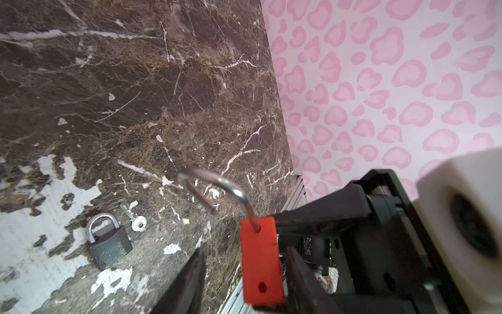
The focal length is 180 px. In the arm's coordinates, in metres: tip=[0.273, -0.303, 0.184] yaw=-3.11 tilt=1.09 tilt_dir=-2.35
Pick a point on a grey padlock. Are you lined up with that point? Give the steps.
Grey padlock: at (109, 242)
Going straight down, the gripper lands at: (242, 258)
Gap right in the image ≈ -0.003 m
Gap up in the image ≈ -0.013 m (measured parallel to the ground, though from here the point appears above the landing spot)
Image right, in the arm's axes = (cos(yaw), sin(yaw)) = (cos(-3.11), sin(-3.11)) = (-1.000, -0.032)
Image up, in the arm's axes = (-sin(yaw), cos(yaw)) = (0.032, -1.000)
Move = gap right × image right + gap up × image up = -0.003 × (-1.000, -0.032) + (-0.013) × (0.032, -1.000) = (0.003, 0.013) m
Target = tip + move = (0.273, -0.303) + (0.003, 0.013) = (0.276, -0.290) m
Length of the move = √(0.003² + 0.013²) = 0.013 m
Lined up (within 0.02 m)? 0.013 < 0.02, so yes
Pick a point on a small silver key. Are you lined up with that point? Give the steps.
Small silver key: at (136, 220)
Going straight down, the gripper lands at: (242, 258)
Gap right in the image ≈ 0.025 m (measured parallel to the ground, though from here the point appears left of the landing spot)
Gap up in the image ≈ 0.003 m
Image right, in the arm's axes = (cos(yaw), sin(yaw)) = (cos(-3.11), sin(-3.11)) = (-1.000, -0.032)
Image up, in the arm's axes = (-sin(yaw), cos(yaw)) = (0.032, -1.000)
Move = gap right × image right + gap up × image up = 0.025 × (-1.000, -0.032) + 0.003 × (0.032, -1.000) = (-0.025, -0.004) m
Target = tip + move = (0.273, -0.303) + (-0.025, -0.004) = (0.248, -0.307) m
Length of the move = √((-0.025)² + (-0.004)²) = 0.025 m
Lined up (within 0.02 m)? 0.025 ≥ 0.02, so no
